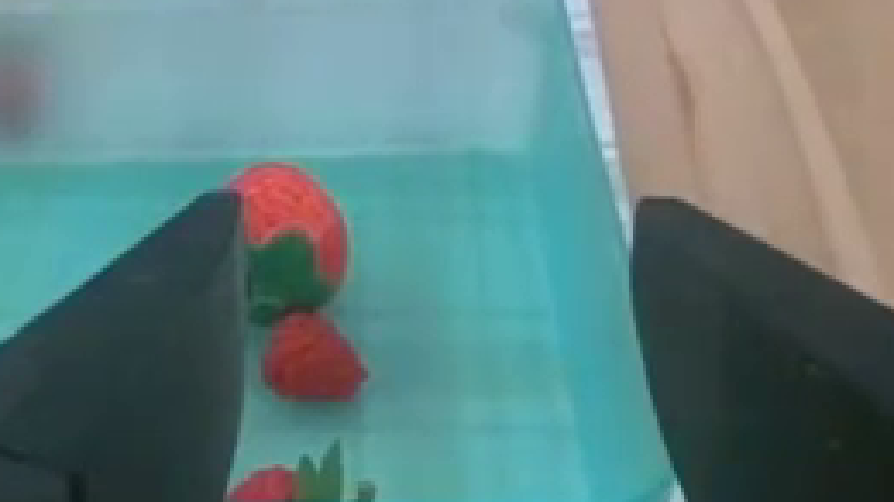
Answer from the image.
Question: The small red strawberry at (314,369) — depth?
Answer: 291mm

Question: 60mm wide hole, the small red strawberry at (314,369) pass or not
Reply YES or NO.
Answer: YES

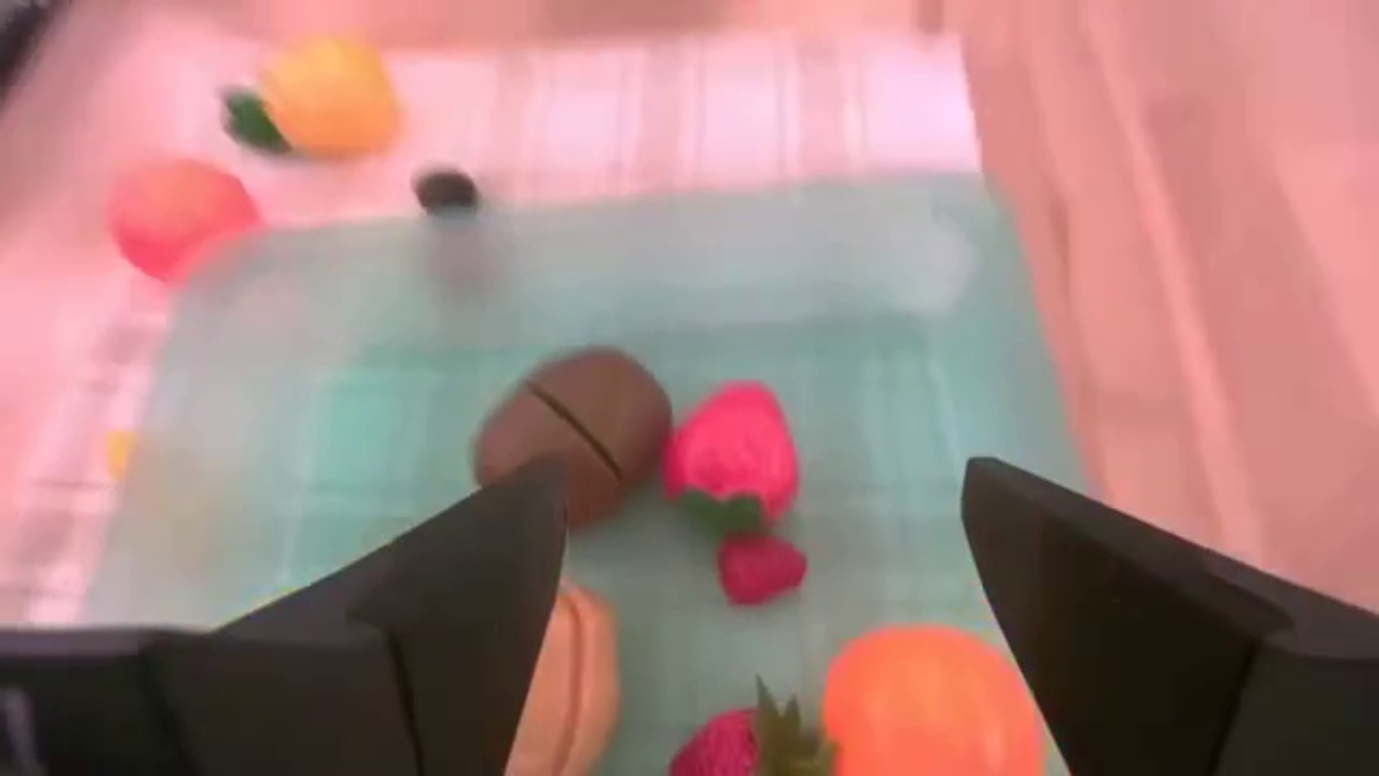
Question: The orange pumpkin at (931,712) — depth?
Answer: 168mm

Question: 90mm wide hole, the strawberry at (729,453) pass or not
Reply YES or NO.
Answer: YES

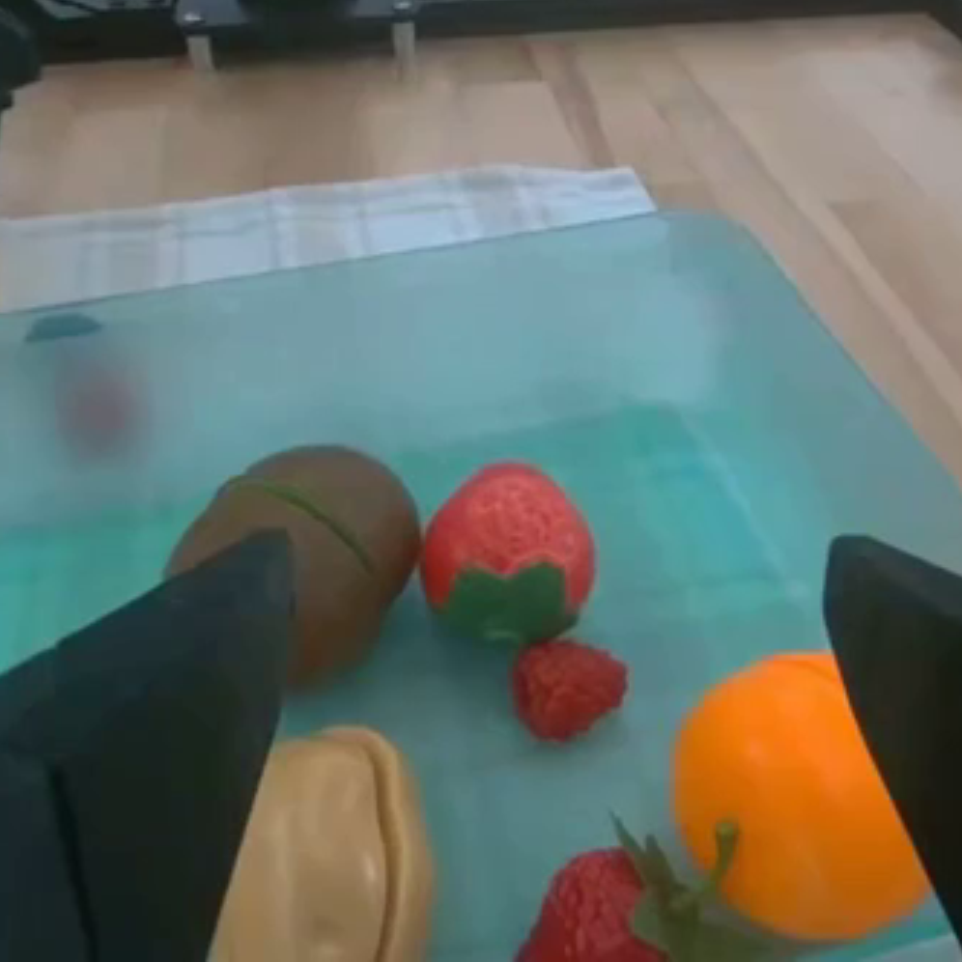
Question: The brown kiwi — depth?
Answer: 220mm

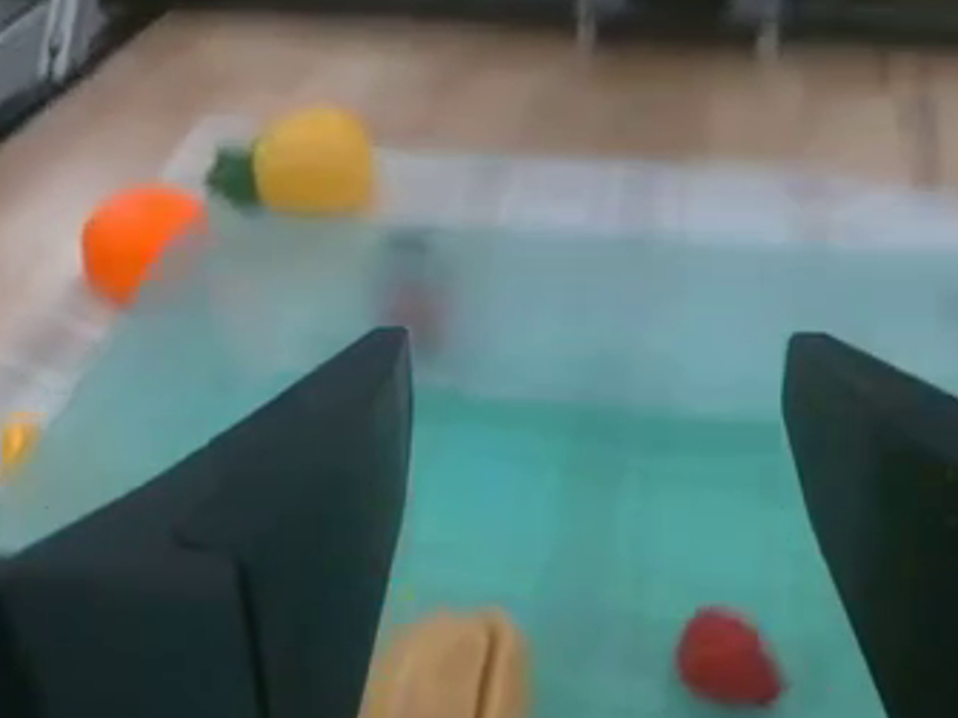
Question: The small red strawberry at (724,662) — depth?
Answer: 229mm

